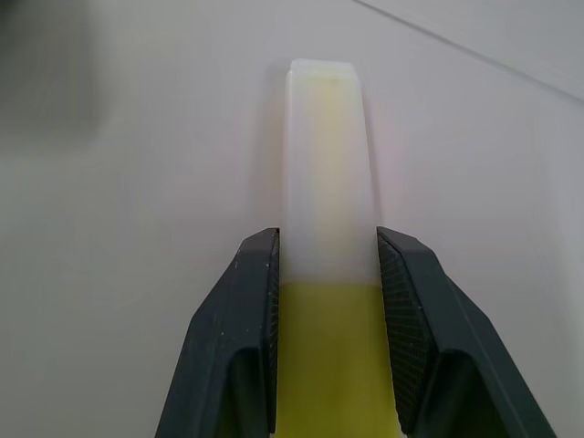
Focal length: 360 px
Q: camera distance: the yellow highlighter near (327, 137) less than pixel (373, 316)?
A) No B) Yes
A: A) No
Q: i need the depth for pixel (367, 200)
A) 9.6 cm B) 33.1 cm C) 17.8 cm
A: A) 9.6 cm
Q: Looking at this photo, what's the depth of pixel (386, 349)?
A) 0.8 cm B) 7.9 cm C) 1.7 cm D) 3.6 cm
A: B) 7.9 cm
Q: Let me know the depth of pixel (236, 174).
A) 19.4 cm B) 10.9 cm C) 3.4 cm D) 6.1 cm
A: B) 10.9 cm
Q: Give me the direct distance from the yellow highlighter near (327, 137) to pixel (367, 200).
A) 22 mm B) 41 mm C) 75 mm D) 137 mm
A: A) 22 mm
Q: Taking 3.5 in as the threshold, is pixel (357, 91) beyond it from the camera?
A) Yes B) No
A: A) Yes
